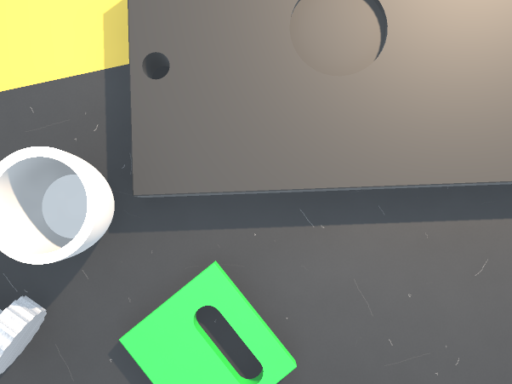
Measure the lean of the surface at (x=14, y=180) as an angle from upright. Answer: 2°
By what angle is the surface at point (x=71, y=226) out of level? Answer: 0°
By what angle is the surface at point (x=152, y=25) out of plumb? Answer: 90°
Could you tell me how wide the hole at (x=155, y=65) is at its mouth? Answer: 1.3 cm
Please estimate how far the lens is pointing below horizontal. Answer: 88°
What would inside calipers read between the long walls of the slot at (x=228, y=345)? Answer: 1.4 cm
